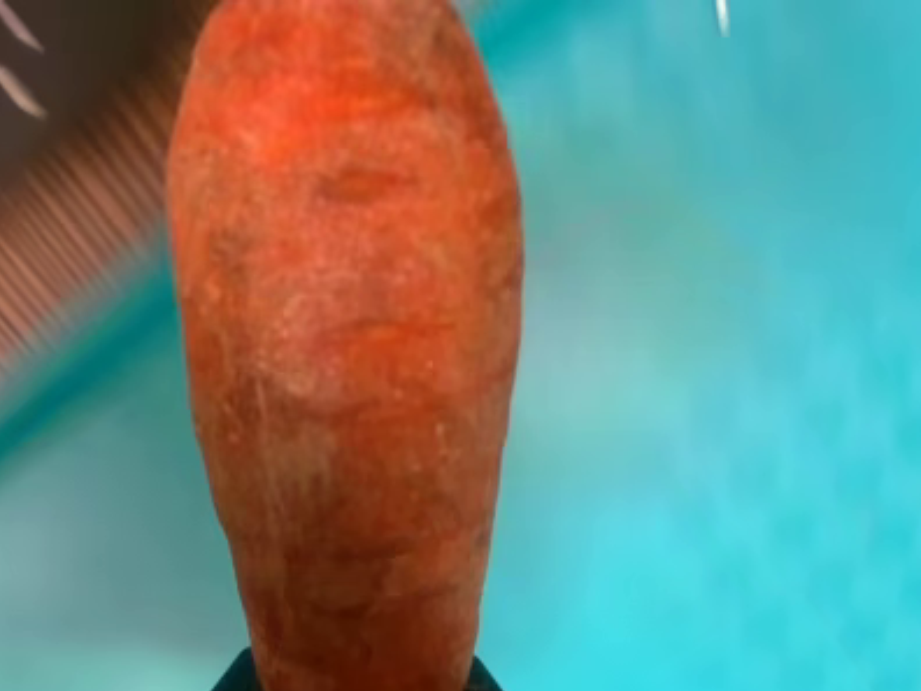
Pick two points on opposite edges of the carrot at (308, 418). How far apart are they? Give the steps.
Real size ≈ 3.0 cm
Edge pixels: (196, 418), (505, 418)
Apparent size = 505 − 196 = 309 px
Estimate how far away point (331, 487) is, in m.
0.066
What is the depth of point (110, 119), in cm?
14.8
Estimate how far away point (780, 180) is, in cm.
15.8
